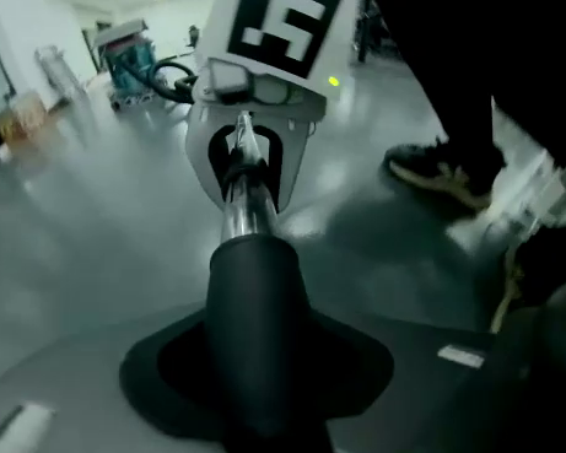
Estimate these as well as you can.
Question: Need the closer of pixel (144,124) and pixel (313,244) to the camera.
Answer: Pixel (313,244)

Question: Okay, how far behind pixel (296,55) does pixel (265,116) sit, in inches? Roughly is fine.
Answer: Approximately 2 inches

Question: Is pixel (157,284) or pixel (328,222) the nearer one?
Answer: Pixel (157,284)

Question: distance from pixel (160,200) to pixel (313,244), in inches? Roughly is fine.
Answer: Approximately 12 inches

Question: Let me know whether pixel (160,200) is farther from the camera than 10 inches. Write 1 for yes and 0 for no.
Answer: 1

